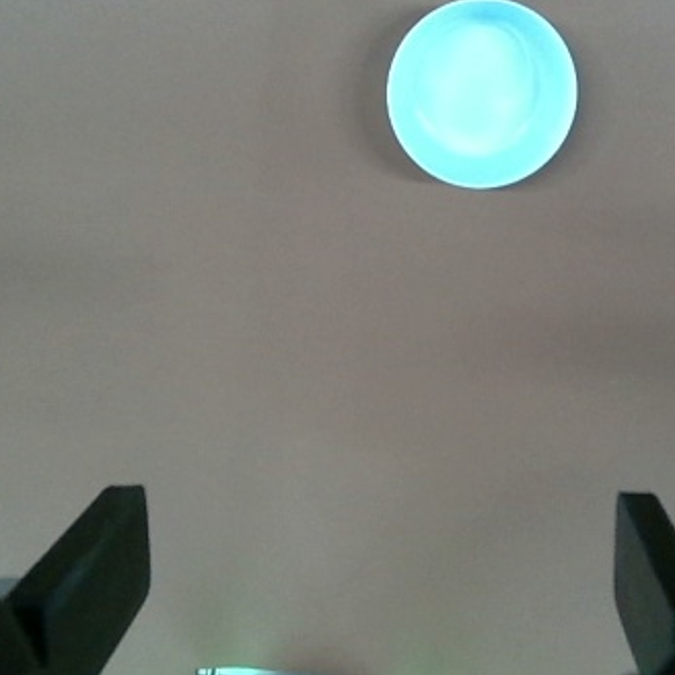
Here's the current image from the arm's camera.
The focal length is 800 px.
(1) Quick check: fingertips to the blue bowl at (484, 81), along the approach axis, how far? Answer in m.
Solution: 0.385 meters.
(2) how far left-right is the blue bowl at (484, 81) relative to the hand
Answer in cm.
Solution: Right: 4.3 centimeters.
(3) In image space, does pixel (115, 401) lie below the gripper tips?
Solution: No.
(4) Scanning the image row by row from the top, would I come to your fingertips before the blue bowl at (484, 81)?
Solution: No.
